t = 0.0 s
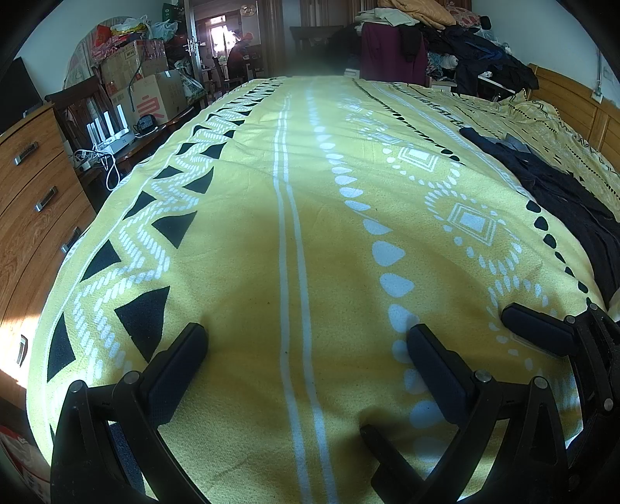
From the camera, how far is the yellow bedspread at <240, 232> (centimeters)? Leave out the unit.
19.2
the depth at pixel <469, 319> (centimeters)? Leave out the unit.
13.2
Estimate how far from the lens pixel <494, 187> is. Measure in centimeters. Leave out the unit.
21.9
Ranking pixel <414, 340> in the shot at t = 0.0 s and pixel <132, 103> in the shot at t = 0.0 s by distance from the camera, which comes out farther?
pixel <132, 103> in the shot at t = 0.0 s
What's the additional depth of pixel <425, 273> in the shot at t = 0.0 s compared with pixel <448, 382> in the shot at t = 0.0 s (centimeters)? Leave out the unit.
8.3
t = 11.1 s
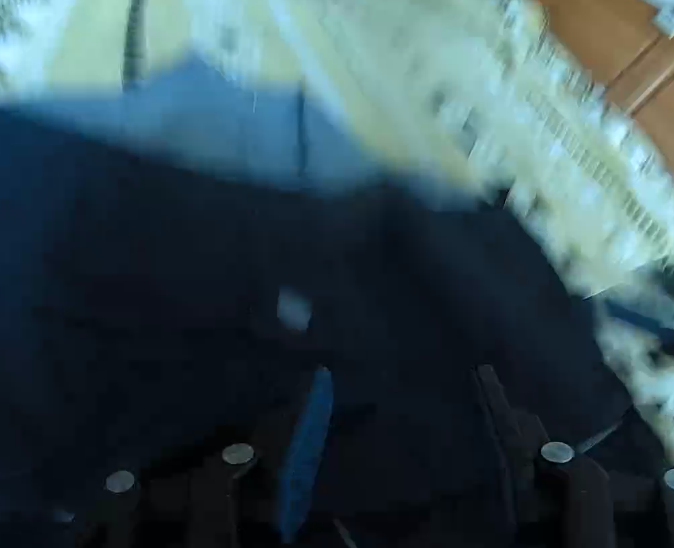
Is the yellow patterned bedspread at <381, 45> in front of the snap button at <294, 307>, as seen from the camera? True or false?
false
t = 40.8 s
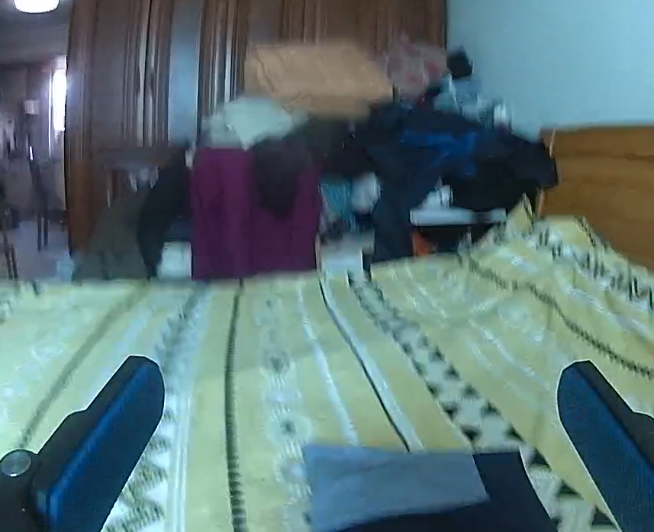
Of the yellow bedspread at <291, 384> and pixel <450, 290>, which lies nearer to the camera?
yellow bedspread at <291, 384>
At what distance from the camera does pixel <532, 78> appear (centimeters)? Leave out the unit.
159.3
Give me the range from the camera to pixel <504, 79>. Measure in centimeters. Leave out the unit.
176.6
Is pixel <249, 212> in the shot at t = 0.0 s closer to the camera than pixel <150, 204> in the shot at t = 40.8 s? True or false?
true
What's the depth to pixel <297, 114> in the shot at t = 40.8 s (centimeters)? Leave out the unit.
171.9
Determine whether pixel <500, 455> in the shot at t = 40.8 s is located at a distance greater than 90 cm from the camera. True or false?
false
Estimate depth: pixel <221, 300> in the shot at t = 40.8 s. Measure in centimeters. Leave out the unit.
126.7
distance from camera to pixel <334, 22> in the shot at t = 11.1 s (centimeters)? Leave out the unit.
47.6
